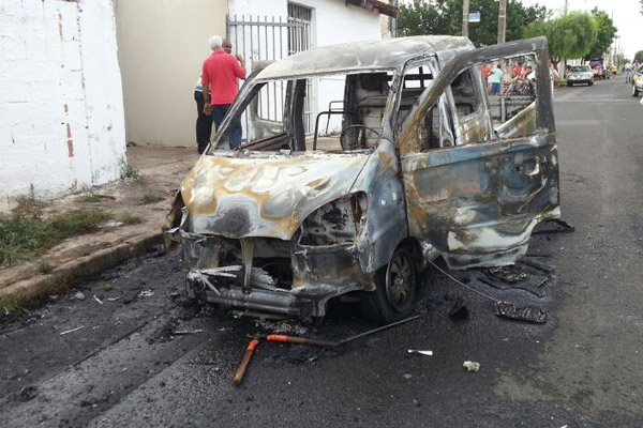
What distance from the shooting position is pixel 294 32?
42.7 ft

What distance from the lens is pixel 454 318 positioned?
4285 mm

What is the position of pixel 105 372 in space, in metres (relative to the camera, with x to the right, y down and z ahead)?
(-1.32, 0.97, 3.69)

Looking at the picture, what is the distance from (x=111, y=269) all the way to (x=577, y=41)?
5796 centimetres

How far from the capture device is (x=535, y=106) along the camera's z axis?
4949 millimetres

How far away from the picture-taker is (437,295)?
4730mm

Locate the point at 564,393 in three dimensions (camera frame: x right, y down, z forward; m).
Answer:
(1.31, 0.97, 3.26)

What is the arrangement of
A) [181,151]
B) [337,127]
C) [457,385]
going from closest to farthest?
[457,385]
[337,127]
[181,151]

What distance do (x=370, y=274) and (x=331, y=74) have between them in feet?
5.64

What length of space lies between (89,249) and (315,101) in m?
8.81

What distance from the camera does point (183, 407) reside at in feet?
10.6

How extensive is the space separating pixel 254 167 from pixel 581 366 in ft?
7.96

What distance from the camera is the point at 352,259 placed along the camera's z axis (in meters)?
3.74

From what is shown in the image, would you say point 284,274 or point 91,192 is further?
point 91,192

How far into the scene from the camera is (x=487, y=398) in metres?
3.23

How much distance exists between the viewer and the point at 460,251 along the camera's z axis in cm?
443

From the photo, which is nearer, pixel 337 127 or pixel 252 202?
pixel 252 202

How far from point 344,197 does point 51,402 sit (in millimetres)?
2051

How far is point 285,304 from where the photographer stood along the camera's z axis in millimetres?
3766

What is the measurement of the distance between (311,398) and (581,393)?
1.45m

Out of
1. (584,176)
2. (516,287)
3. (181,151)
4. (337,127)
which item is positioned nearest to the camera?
(516,287)

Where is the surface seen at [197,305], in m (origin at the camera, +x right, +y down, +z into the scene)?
(-0.96, 0.71, 4.69)

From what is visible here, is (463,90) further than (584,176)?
No
